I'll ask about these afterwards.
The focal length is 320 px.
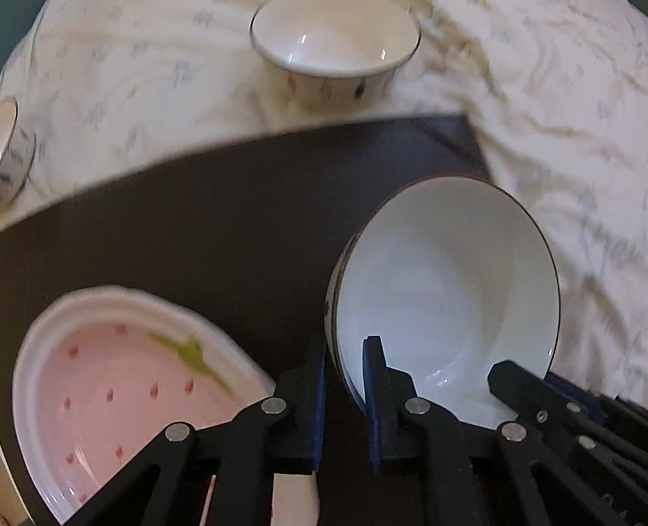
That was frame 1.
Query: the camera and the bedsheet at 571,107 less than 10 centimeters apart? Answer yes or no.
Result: no
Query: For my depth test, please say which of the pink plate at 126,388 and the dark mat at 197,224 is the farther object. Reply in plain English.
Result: The dark mat is the farther one.
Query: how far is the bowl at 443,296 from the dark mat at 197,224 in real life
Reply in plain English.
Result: Approximately 15.0 centimeters.
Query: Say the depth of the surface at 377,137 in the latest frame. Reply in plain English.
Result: It's about 20.1 centimeters away.
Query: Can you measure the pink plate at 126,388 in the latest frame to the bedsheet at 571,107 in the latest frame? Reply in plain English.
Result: Just about 41.4 centimeters.
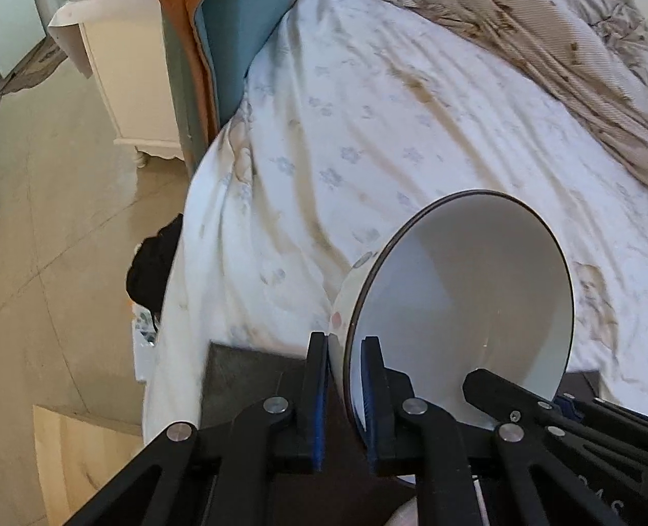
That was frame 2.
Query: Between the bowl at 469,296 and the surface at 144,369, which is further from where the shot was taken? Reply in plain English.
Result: I'd go with the surface at 144,369.
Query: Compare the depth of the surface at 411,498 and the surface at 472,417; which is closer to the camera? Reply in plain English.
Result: The closer one is the surface at 472,417.
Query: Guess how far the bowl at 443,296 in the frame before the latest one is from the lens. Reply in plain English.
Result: It's 14.8 centimeters away.
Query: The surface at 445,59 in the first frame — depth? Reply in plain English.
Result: The camera is 21.3 centimeters from the surface at 445,59 in the first frame.
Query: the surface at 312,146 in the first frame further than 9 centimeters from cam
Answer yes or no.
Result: yes
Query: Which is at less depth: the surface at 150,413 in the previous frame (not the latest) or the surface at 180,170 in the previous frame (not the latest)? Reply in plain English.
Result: The surface at 150,413 in the previous frame (not the latest) is nearer.
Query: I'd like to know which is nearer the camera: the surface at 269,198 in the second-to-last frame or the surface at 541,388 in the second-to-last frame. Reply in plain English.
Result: The surface at 541,388 in the second-to-last frame is nearer the lens.
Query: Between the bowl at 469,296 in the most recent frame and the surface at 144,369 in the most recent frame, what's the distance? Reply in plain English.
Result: My estimate is 54.7 centimeters.
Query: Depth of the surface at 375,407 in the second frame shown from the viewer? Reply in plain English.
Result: That's 7.7 centimeters.
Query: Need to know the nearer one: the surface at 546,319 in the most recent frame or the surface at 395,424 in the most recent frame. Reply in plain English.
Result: That would be the surface at 395,424 in the most recent frame.
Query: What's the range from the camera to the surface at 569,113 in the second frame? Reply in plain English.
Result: The surface at 569,113 in the second frame sits about 56.6 centimeters away.
